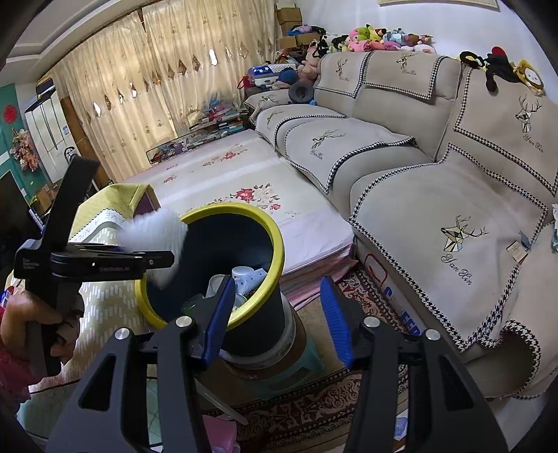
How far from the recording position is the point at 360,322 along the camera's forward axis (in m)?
0.075

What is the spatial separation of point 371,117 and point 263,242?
1255 mm

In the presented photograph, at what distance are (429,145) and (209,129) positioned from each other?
219.5cm

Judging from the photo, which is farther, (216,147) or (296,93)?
(216,147)

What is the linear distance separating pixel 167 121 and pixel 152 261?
2838mm

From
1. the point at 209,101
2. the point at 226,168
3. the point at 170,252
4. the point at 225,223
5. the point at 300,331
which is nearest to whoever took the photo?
the point at 170,252

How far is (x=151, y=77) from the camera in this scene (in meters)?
1.782

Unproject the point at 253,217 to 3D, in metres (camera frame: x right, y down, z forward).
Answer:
(-0.037, -0.018, 0.330)

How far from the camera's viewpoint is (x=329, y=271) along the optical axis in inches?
34.58

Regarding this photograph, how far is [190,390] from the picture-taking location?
45 mm

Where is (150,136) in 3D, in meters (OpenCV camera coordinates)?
(-1.643, -1.198, 2.247)

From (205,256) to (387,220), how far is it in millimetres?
520

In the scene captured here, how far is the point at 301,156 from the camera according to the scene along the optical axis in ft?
3.553

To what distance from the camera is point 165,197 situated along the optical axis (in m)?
1.437

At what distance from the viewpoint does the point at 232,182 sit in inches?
54.48

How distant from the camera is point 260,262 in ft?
1.325

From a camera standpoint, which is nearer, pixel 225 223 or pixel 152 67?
pixel 225 223

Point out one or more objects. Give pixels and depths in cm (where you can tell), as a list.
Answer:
- stool (296, 366): 46.9 cm
- foam wrap (157, 230)
- patterned rug (366, 307)
- beige sofa (436, 209): 51.2 cm
